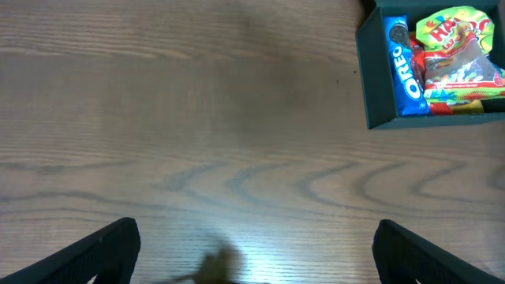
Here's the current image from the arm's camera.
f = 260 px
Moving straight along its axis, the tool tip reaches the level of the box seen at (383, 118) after thirty centimetres.
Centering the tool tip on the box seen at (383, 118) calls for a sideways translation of twenty centimetres right.
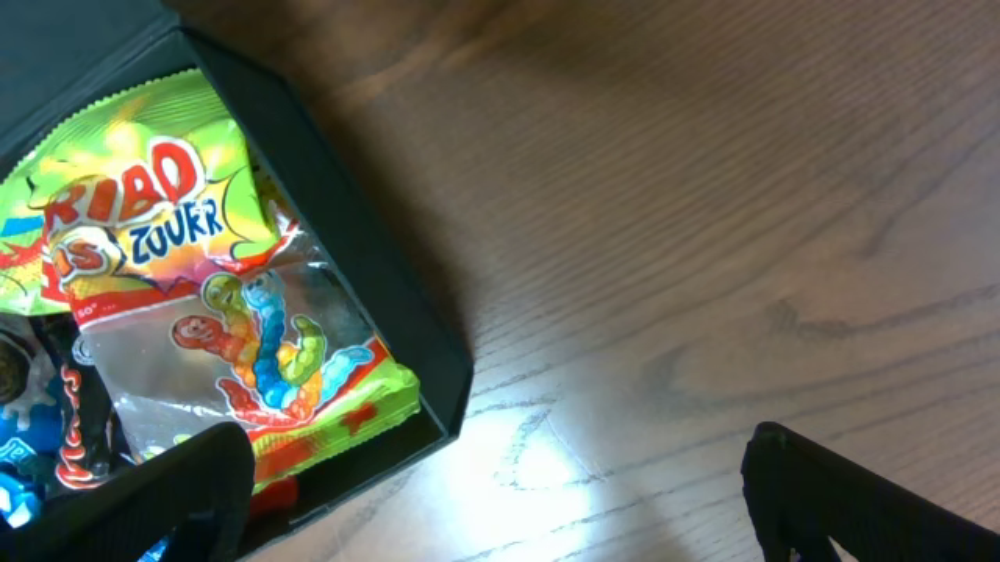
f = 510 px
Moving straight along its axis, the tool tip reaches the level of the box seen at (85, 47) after thirteen centimetres.
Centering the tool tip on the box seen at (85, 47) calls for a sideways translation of fifteen centimetres left.
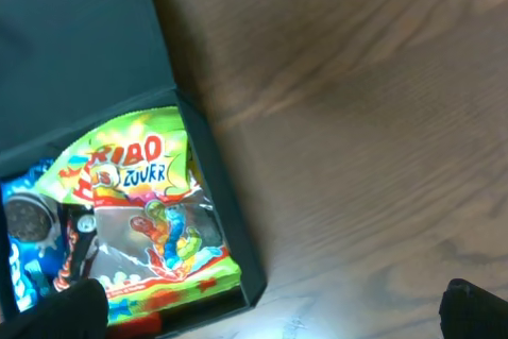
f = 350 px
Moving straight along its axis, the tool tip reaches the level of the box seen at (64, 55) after twenty-six centimetres.
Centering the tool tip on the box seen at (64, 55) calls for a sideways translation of nineteen centimetres left.
